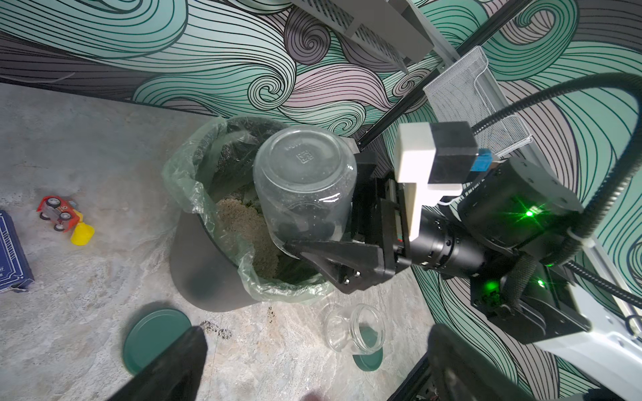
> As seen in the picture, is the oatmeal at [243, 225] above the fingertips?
Yes
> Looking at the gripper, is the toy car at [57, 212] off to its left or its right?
Left
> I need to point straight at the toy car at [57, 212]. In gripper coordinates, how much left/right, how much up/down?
Left: 13.8 inches, then down: 2.2 inches
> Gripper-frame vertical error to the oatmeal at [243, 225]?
Down: 4.8 inches
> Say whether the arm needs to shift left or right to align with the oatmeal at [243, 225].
Left
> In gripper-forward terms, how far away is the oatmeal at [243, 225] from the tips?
10.8 inches
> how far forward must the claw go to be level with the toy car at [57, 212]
8.0 inches
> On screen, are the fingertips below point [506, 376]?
No
